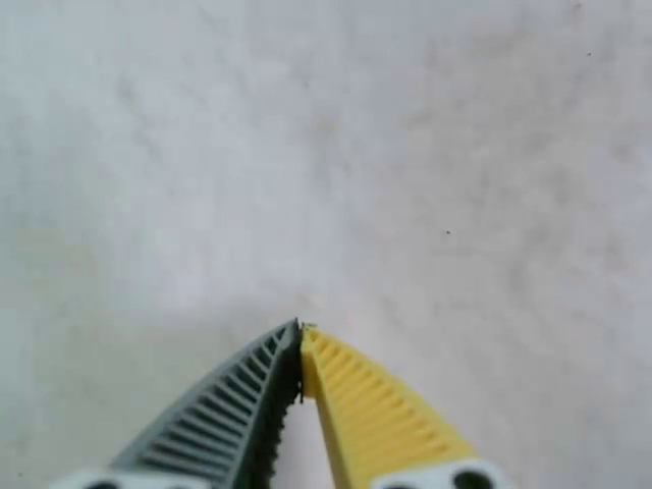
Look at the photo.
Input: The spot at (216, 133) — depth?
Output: 6 inches
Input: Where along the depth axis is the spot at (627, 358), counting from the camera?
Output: 5 inches
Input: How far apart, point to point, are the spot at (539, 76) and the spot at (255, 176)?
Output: 4 inches
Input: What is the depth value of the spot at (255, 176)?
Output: 6 inches
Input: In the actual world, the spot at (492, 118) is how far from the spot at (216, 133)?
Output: 4 inches
